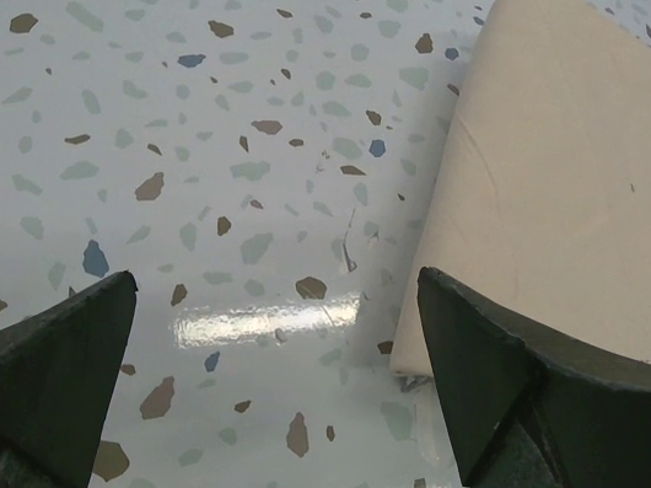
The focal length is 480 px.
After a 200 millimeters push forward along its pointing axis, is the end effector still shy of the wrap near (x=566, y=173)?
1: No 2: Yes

1

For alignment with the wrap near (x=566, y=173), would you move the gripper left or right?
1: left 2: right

2

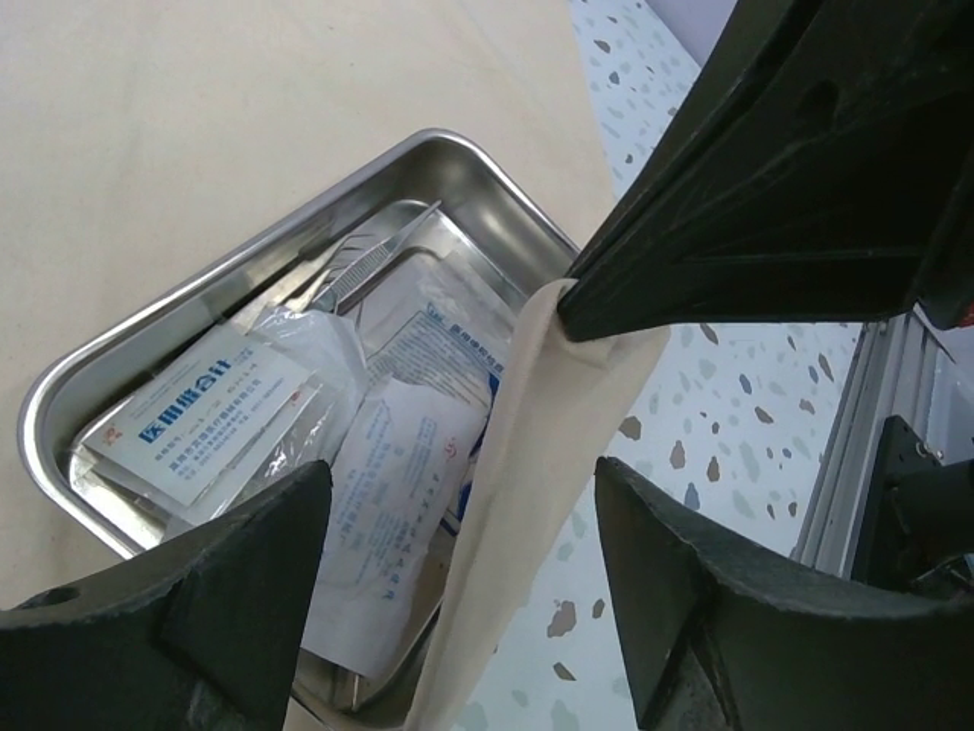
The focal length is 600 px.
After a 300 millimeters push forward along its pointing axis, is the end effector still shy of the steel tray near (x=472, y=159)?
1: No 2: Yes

1

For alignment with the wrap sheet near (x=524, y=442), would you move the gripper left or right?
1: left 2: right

2

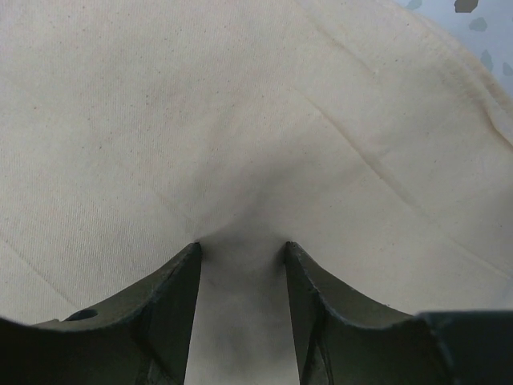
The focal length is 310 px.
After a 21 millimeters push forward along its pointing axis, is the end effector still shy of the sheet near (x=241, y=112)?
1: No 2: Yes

2

